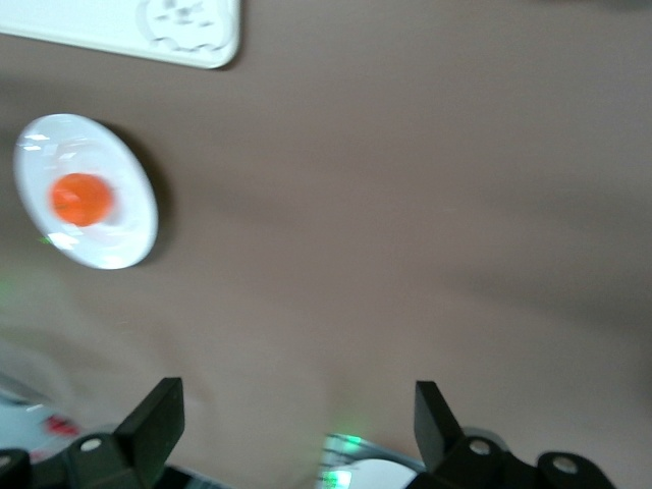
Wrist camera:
Give the depth of point 602,87 relative to the camera. Tell me briefly.

Looks like 14.3 inches.

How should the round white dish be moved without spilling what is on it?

Grip it gently by the rim and keep it level while moving it slowly.

Work out how far the orange at 80,200 is from the camera's viewpoint. Tell me briefly.

20.5 inches from the camera.

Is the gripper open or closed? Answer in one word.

Open

Distance of the plate at 124,236 from the lens? Tell me briefly.

I'd say 22.9 inches.

Roughly how far is the orange at 80,200 from the plate at 124,236 in the actual scene? Tell me briefly.

3.2 inches or so.

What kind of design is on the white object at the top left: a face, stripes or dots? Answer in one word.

Face

